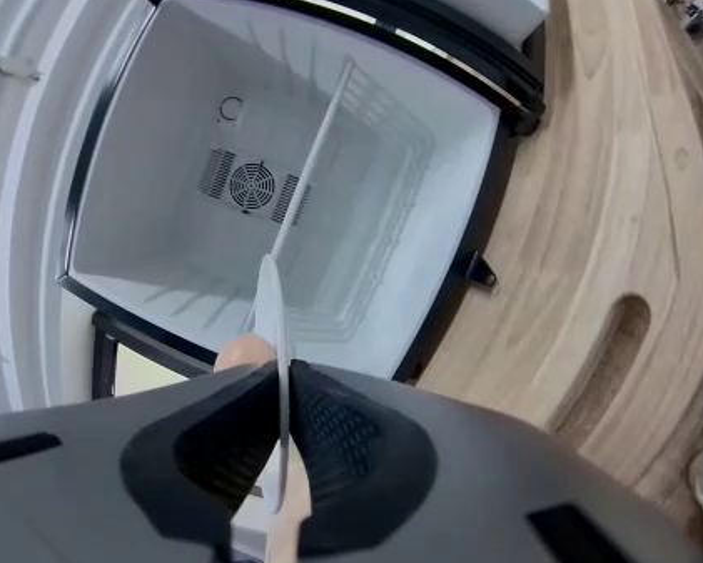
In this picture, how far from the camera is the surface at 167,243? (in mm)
383
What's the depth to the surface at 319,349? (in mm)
362
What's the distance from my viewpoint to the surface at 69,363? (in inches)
30.6
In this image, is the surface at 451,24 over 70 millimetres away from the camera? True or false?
True.
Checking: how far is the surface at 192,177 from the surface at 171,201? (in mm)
60
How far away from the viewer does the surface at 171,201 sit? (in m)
0.359
